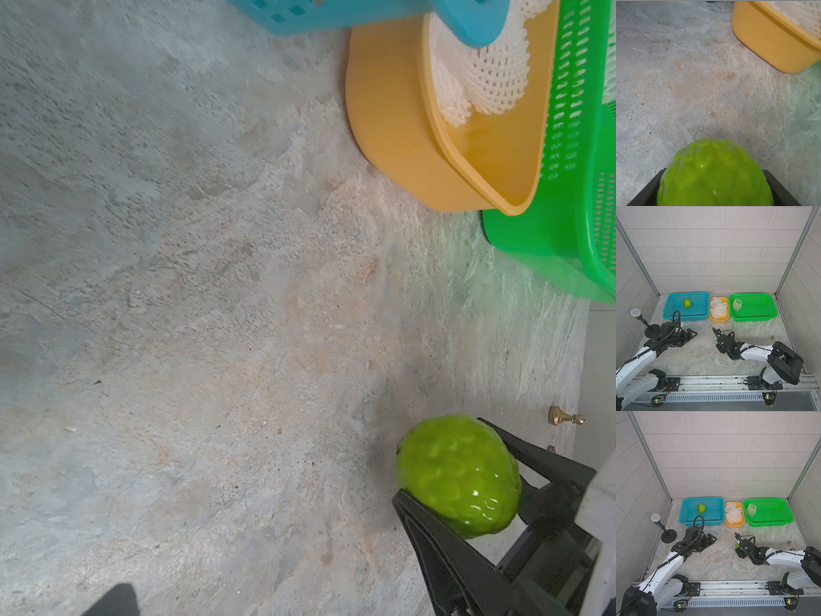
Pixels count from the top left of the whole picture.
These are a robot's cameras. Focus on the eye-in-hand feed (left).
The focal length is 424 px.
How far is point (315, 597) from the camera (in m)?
0.264
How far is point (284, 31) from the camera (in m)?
0.202
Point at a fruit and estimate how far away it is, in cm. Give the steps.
Position in the image: (460, 475)
Opposite edges: (432, 509), (495, 432)
Apparent span = sqrt((495 - 432)**2 + (509 - 432)**2) = 99 px
Actual span ~ 5.9 cm
Distance from the camera = focal length * actual span / apparent span = 424 * 5.9 / 99 = 25.3 cm
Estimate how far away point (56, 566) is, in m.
0.161
